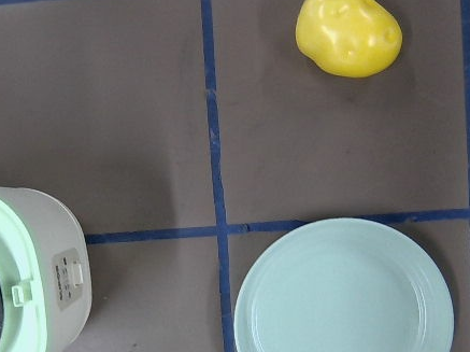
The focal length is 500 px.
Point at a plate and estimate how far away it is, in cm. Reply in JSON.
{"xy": [344, 312], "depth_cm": 47.6}
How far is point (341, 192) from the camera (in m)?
0.474
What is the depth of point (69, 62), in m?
0.480
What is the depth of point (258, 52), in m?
0.468
